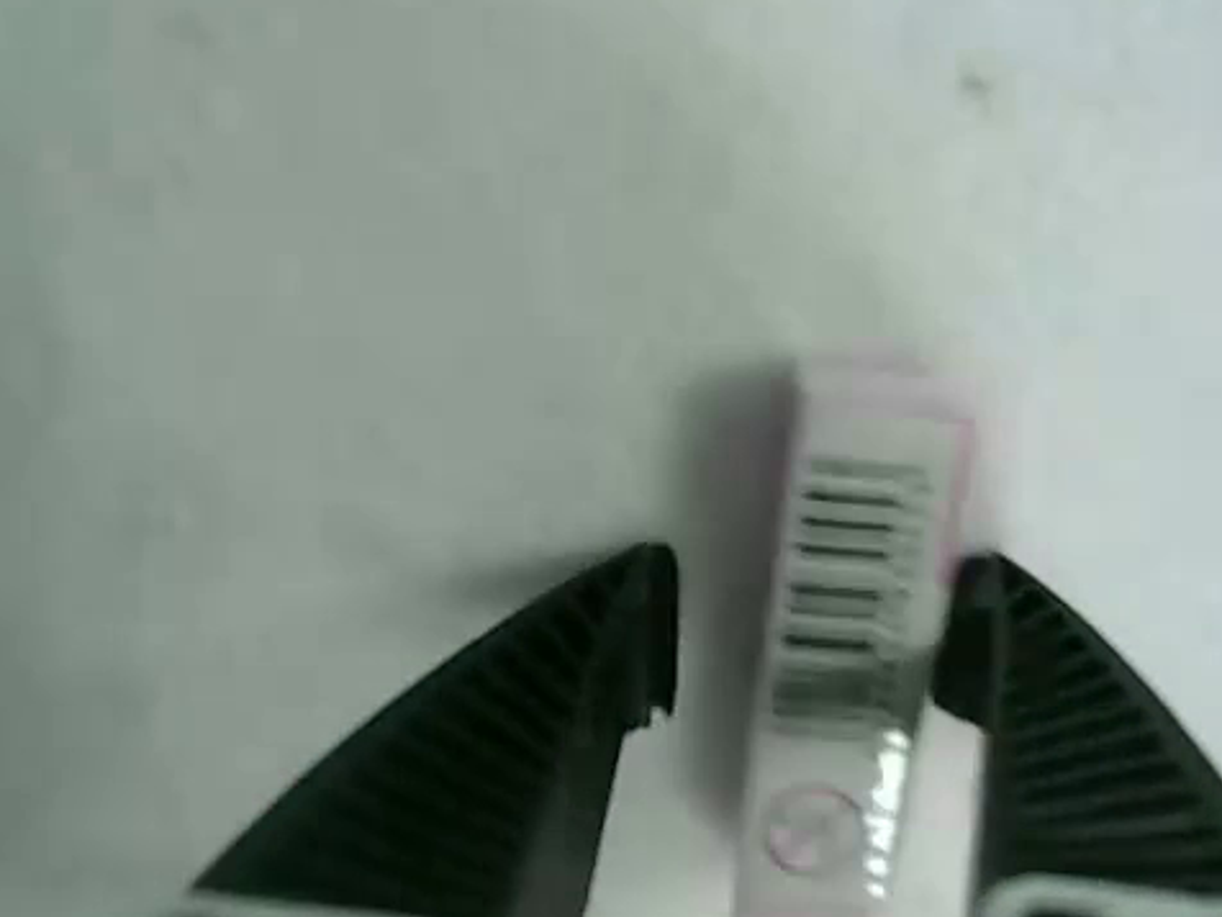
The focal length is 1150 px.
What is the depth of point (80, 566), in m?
0.128
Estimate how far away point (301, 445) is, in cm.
12.7
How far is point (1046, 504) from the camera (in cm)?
13.0
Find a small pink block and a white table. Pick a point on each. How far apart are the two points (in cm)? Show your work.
Small pink block: at (843, 648), depth ≈ 12.6 cm
White table: at (293, 109), depth ≈ 11.8 cm
Difference across the image ≈ 8.0 cm
Depth difference = 12.6 - 11.8 = 0.8 cm
Straight-line distance = √(difference across the image² + depth difference²) = √(8.0² + 0.8²) = 8.0 cm
